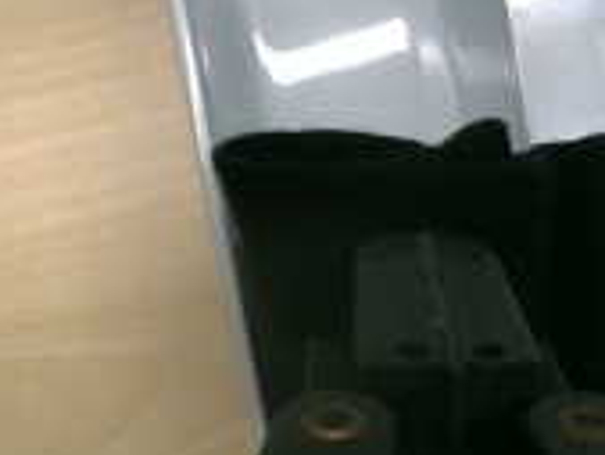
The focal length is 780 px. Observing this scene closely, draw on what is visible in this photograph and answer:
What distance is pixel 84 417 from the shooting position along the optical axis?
20.7 cm

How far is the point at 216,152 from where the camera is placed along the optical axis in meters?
0.11

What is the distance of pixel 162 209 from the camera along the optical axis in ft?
0.68

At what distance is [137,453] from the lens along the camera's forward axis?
208mm

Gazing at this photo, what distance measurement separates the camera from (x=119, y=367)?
20.7cm

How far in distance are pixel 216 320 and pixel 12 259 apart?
0.06m

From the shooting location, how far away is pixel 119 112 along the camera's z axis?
204 mm

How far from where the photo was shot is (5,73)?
203mm

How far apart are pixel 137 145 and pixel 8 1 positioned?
0.05 meters

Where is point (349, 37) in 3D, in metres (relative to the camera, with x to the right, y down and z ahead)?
(0.012, -0.049, 0.204)

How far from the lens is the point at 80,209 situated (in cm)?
20.5

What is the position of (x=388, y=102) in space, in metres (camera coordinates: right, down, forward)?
(0.023, -0.033, 0.204)

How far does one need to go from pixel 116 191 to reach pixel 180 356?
4.6 cm

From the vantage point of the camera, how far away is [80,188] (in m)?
0.20

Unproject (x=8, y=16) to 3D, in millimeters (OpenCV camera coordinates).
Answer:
(-74, -53, 202)

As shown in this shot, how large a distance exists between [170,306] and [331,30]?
84 mm

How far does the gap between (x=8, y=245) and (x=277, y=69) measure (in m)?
0.08

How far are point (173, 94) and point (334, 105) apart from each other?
0.04m
